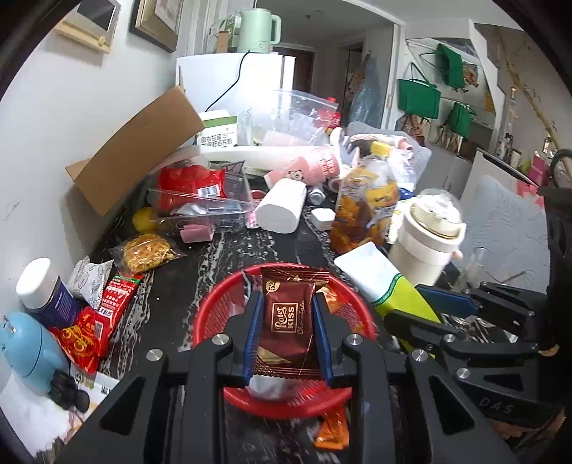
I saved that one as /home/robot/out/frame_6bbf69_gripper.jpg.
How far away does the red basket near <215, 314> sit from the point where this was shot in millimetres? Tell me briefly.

It's roughly 213 millimetres from the lens.

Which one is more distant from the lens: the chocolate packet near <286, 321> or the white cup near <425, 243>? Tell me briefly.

The white cup, it's more distant.

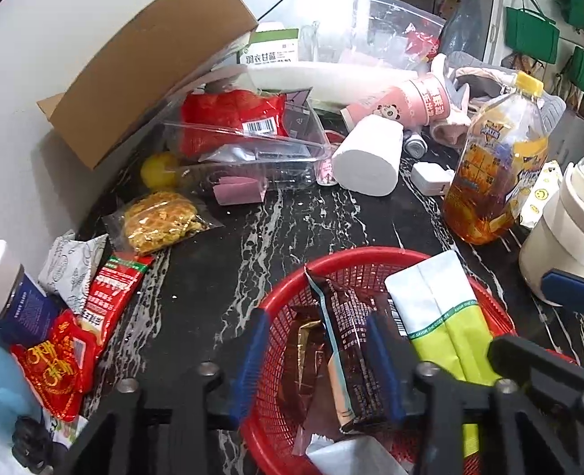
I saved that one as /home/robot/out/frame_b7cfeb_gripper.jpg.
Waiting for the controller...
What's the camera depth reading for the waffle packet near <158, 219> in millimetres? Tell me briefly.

About 265 millimetres from the camera.

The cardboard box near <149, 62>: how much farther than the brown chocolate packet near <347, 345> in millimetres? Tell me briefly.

The cardboard box near <149, 62> sits 67 millimetres further back.

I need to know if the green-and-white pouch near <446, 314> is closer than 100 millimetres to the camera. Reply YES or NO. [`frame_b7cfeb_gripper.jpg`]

NO

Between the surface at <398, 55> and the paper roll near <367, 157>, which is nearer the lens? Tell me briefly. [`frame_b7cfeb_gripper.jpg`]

The paper roll near <367, 157>.

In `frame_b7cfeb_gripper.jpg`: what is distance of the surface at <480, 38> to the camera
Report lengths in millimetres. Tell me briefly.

Roughly 1144 millimetres.

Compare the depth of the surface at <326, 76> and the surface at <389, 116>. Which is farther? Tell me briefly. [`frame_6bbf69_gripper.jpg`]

The surface at <326, 76>.

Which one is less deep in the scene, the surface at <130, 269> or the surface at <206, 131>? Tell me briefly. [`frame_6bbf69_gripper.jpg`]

Should be the surface at <130, 269>.

